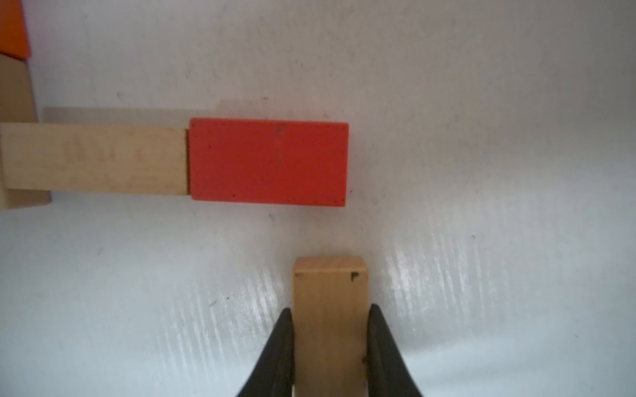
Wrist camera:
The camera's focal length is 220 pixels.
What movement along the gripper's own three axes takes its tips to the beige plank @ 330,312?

right 0.3 cm, then up 1.1 cm, then back 0.4 cm

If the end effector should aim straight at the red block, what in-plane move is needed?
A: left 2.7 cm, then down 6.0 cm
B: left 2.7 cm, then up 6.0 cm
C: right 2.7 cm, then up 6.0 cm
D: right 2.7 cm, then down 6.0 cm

B

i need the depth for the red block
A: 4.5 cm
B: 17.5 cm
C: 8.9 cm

C

